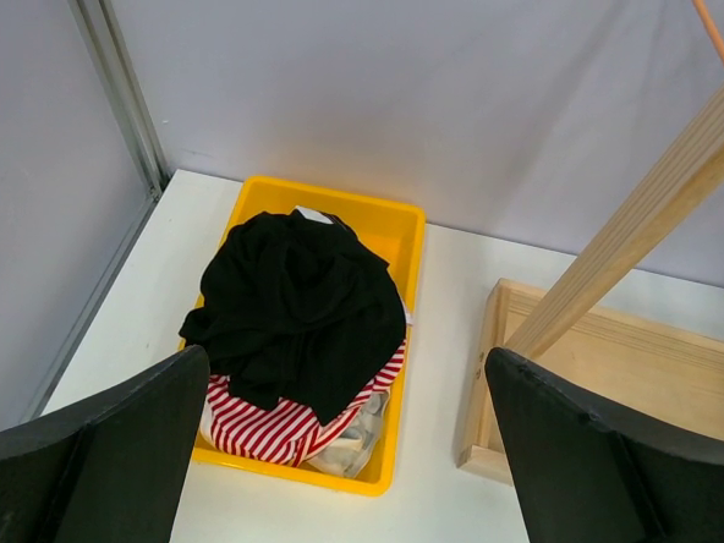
If the gripper moves 4 inches in the direction it points, is it still short of the black garment located at (300, 318), or not? Answer in JSON.
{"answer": true}
how much to nudge the hand left or right for the red-and-white striped cloth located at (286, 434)
In inches, please. Answer in JSON. Use signs: + is left.
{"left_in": 2.5}
Looking at the gripper, is the black garment located at (300, 318) off to its left or its right? Answer in JSON.
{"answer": "left"}
2 inches forward along the gripper axis — would that still leave it short of the red-and-white striped cloth? Answer in JSON.
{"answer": true}
